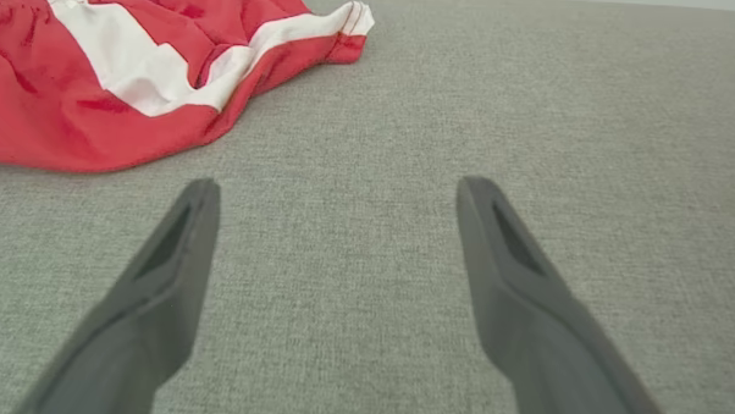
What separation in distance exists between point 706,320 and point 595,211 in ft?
0.168

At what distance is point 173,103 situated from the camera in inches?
9.92

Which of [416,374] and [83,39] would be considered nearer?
[416,374]

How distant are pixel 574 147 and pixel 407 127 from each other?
0.071 m

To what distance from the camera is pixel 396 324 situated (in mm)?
194

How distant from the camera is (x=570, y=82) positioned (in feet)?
0.983

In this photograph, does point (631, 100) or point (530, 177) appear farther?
point (631, 100)

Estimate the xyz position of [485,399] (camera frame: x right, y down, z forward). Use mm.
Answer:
(33, 55, 179)

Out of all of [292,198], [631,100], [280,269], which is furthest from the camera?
[631,100]

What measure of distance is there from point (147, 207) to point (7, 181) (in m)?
0.065

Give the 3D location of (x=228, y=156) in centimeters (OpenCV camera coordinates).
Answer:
(-5.8, -2.1, 24.6)

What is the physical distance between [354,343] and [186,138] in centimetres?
11.5

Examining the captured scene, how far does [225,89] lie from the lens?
10.06 inches

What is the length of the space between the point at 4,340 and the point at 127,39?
15.3 cm

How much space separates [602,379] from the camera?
0.233ft

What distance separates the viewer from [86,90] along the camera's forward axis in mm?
252

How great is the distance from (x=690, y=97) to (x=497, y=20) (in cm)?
12.1

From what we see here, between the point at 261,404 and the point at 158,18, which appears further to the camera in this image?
the point at 158,18

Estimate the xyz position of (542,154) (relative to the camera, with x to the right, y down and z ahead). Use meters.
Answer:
(0.073, -0.022, 0.253)

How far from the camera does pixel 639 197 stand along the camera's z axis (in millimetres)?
237

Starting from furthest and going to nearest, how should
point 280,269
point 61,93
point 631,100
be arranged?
point 631,100, point 61,93, point 280,269

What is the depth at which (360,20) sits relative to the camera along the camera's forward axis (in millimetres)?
308

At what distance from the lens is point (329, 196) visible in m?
0.231
